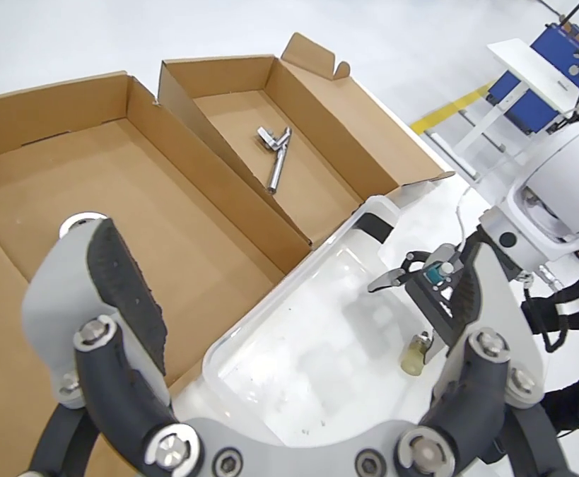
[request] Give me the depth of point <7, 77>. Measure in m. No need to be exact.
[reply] 1.12 metres, roughly.
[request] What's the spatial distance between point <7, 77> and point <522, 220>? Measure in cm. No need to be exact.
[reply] I'd say 154 centimetres.
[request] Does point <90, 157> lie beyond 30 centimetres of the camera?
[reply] yes
